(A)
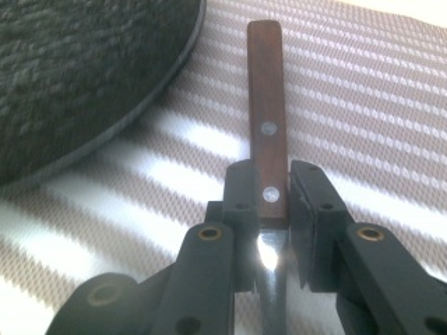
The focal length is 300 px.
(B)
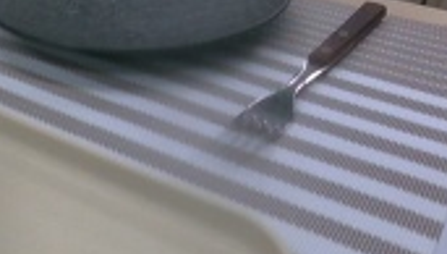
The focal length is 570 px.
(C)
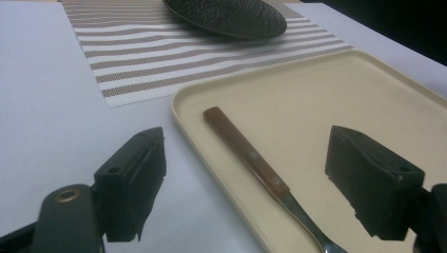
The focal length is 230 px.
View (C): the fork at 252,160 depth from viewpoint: 18 cm.
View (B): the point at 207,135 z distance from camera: 27 cm.
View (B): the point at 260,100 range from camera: 30 cm.
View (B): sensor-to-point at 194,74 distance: 32 cm.
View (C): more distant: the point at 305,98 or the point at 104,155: The point at 305,98.
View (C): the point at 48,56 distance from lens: 23 cm.
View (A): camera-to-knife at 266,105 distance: 10 cm.
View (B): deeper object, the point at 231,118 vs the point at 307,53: The point at 307,53.
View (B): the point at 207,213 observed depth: 22 cm.
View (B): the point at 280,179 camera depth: 25 cm.
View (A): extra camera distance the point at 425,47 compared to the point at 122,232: 4 cm.
